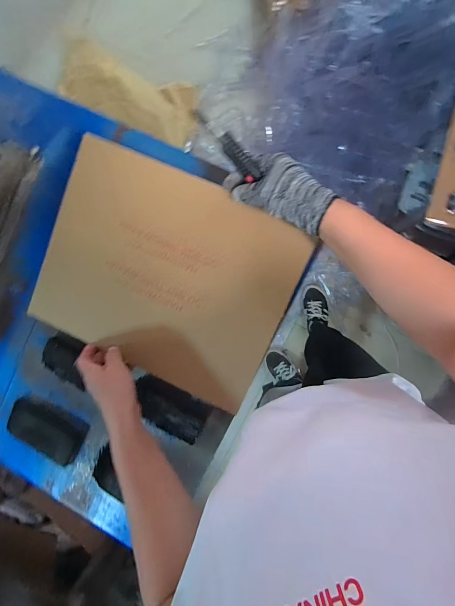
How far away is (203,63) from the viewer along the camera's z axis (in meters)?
1.571

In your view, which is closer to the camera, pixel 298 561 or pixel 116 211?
pixel 298 561

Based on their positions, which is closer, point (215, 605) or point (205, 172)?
point (215, 605)

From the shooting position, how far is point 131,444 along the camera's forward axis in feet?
1.311

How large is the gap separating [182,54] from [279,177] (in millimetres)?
1666

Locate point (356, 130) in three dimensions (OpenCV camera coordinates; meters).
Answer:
(0.497, -0.663, 1.171)

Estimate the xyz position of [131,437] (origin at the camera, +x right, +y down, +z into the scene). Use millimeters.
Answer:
(-126, 177, 403)

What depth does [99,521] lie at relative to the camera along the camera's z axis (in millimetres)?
593

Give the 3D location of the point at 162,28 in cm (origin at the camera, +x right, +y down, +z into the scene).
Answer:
(-34.1, -144.8, 160.7)

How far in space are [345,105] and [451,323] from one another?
3.745 feet

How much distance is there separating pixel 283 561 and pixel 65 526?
5.771 ft

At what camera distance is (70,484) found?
0.590 m

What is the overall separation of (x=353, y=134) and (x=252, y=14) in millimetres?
859

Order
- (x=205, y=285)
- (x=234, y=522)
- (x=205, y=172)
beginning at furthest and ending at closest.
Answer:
(x=205, y=172) > (x=205, y=285) > (x=234, y=522)

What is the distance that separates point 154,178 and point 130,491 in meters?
0.431

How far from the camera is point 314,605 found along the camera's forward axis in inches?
7.41

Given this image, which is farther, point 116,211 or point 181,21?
point 181,21

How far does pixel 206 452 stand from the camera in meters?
0.550

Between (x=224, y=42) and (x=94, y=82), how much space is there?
26.92 inches

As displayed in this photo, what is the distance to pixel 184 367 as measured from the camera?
0.499 meters

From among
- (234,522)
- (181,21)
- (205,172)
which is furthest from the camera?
(181,21)

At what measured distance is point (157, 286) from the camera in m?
0.480

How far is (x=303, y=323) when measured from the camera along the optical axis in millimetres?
1431
